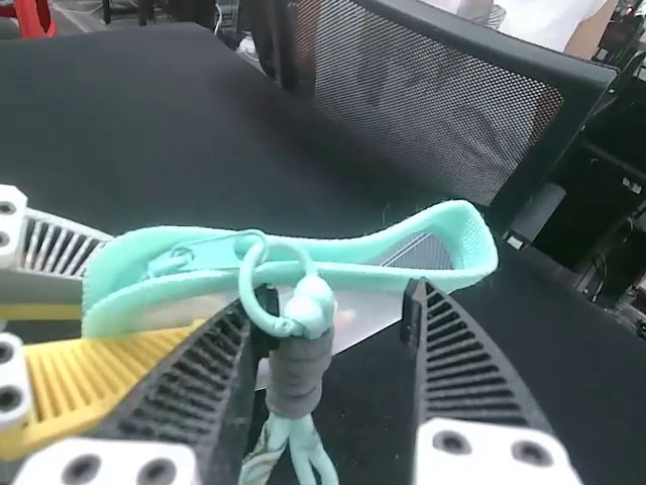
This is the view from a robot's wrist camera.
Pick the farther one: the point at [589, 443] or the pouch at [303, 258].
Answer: the point at [589, 443]
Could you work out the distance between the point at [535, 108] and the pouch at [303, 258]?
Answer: 51 cm
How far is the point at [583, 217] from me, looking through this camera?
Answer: 181 cm
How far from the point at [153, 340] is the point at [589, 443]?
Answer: 35 cm
